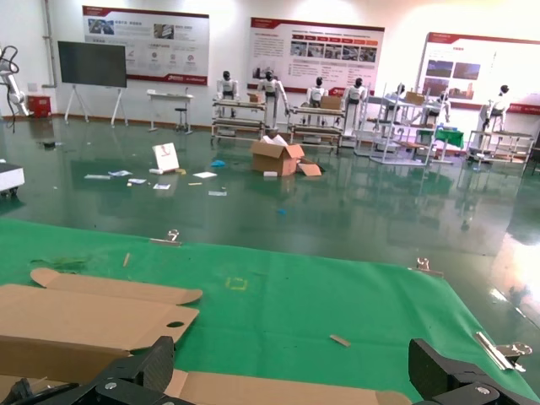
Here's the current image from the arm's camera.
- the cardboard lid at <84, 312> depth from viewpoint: 47.4 cm
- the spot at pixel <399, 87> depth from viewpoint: 541.2 cm
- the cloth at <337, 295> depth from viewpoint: 62.0 cm
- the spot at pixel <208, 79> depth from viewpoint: 575.0 cm
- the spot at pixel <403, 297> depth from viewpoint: 62.6 cm
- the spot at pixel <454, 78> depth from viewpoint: 522.7 cm
